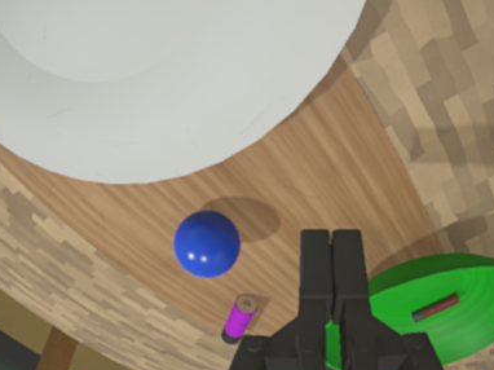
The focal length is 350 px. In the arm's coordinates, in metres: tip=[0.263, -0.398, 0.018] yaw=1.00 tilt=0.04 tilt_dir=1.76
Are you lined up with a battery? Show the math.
Battery: pixel (238, 318)
Where the gripper would land: (319, 150)
Offset right in the image ≈ -0.058 m
Offset up in the image ≈ -0.144 m
Image right, in the arm's axes = (cos(yaw), sin(yaw)) = (cos(1.00), sin(1.00)) = (0.540, 0.841)
Image up, in the arm's axes = (-sin(yaw), cos(yaw)) = (-0.841, 0.540)
Move = offset right × image right + offset up × image up = -0.058 × (0.540, 0.841) + (-0.144) × (-0.841, 0.540) = (0.090, -0.127) m
Target = tip + move = (0.263, -0.398) + (0.090, -0.127) = (0.353, -0.525) m
Distance to move = √(0.090² + (-0.127)²) = 0.156 m
Lined up (within 0.02 m)? 0.156 ≥ 0.02, so no
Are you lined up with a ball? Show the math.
Ball: pixel (207, 243)
Where the gripper would land: (319, 150)
Offset right in the image ≈ -0.059 m
Offset up in the image ≈ -0.036 m
Image right, in the arm's axes = (cos(yaw), sin(yaw)) = (cos(1.00), sin(1.00)) = (0.540, 0.841)
Image up, in the arm's axes = (-sin(yaw), cos(yaw)) = (-0.841, 0.540)
Move = offset right × image right + offset up × image up = -0.059 × (0.540, 0.841) + (-0.036) × (-0.841, 0.540) = (-0.002, -0.069) m
Target = tip + move = (0.263, -0.398) + (-0.002, -0.069) = (0.261, -0.467) m
Distance to move = √((-0.002)² + (-0.069)²) = 0.069 m
Lined up (within 0.02 m)? 0.069 ≥ 0.02, so no
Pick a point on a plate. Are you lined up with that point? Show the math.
Plate: pixel (142, 7)
Where the gripper would land: (319, 150)
Offset right in the image ≈ -0.078 m
Offset up in the image ≈ 0.081 m
Image right, in the arm's axes = (cos(yaw), sin(yaw)) = (cos(1.00), sin(1.00)) = (0.540, 0.841)
Image up, in the arm's axes = (-sin(yaw), cos(yaw)) = (-0.841, 0.540)
Move = offset right × image right + offset up × image up = -0.078 × (0.540, 0.841) + 0.081 × (-0.841, 0.540) = (-0.110, -0.022) m
Target = tip + move = (0.263, -0.398) + (-0.110, -0.022) = (0.153, -0.420) m
Distance to move = √((-0.110)² + (-0.022)²) = 0.112 m
Lined up (within 0.02 m)? 0.112 ≥ 0.02, so no
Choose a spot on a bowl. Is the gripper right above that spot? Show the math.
Bowl: pixel (459, 324)
Where the gripper would land: (319, 150)
Offset right in the image ≈ 0.138 m
Offset up in the image ≈ -0.176 m
Image right, in the arm's axes = (cos(yaw), sin(yaw)) = (cos(1.00), sin(1.00)) = (0.540, 0.841)
Image up, in the arm's axes = (-sin(yaw), cos(yaw)) = (-0.841, 0.540)
Move = offset right × image right + offset up × image up = 0.138 × (0.540, 0.841) + (-0.176) × (-0.841, 0.540) = (0.223, 0.021) m
Target = tip + move = (0.263, -0.398) + (0.223, 0.021) = (0.486, -0.377) m
Distance to move = √(0.223² + 0.021²) = 0.224 m
Lined up (within 0.02 m)? 0.224 ≥ 0.02, so no
